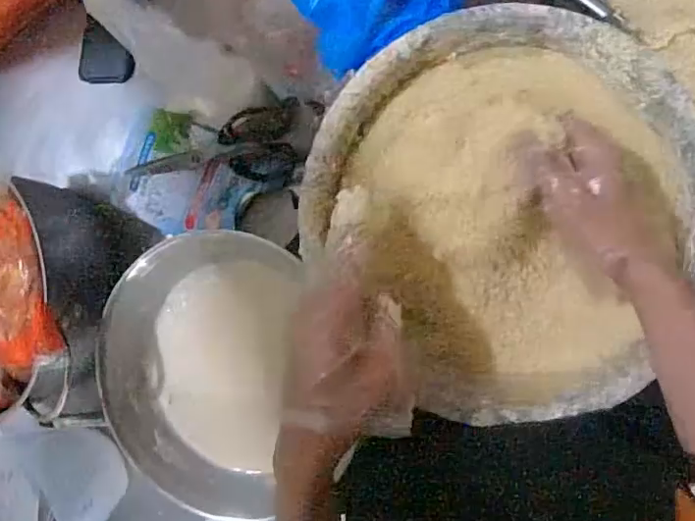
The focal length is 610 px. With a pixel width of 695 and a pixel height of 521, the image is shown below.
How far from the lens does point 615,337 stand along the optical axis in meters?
0.470

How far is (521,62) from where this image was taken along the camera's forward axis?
1.597 ft

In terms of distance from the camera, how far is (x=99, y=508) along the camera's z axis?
64.0 centimetres

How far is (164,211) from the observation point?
0.633m

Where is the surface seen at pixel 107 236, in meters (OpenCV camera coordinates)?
(-0.276, -0.023, 0.651)

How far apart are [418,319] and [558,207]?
0.513ft

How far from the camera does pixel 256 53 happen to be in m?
0.575

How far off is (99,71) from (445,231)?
0.472 meters

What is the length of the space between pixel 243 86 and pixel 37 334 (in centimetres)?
31.1

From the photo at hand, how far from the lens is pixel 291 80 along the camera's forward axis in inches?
22.06

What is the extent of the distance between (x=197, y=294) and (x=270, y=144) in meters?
0.171

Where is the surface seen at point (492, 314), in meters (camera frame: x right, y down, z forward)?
(0.122, 0.046, 0.499)

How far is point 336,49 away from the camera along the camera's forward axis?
0.500m

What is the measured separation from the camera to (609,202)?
0.385 meters

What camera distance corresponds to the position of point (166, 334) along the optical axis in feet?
2.037

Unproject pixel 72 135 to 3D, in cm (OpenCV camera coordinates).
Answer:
(-35.7, -14.7, 70.1)
